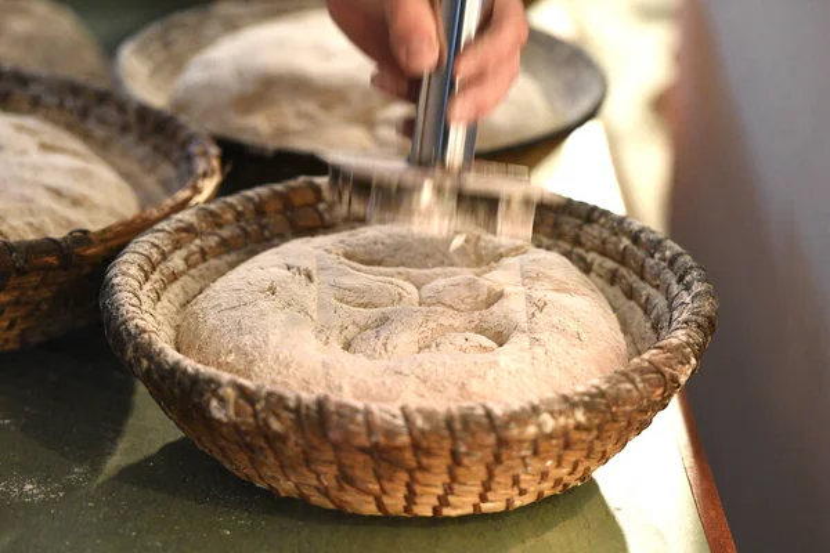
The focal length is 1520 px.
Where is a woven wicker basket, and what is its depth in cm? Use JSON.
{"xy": [404, 436], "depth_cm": 66.7}
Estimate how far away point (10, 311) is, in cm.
85.0
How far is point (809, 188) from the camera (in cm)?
87.9
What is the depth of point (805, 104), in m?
0.905
